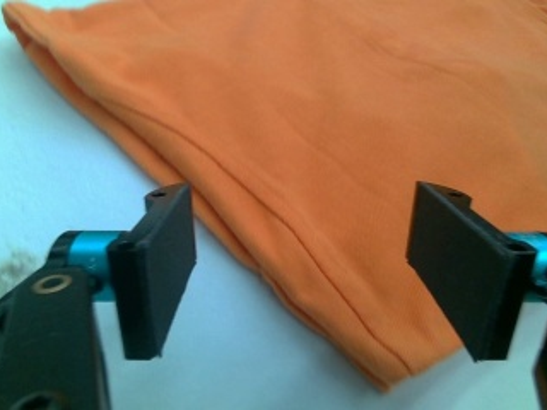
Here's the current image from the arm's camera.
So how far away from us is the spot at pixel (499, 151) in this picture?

~203 millimeters

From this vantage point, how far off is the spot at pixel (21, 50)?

~217 millimeters

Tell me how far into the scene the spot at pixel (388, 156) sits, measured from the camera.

~189 millimeters

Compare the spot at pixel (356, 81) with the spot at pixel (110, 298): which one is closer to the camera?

the spot at pixel (110, 298)

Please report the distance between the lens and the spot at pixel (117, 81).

~184 millimeters

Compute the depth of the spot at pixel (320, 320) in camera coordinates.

~135 millimeters

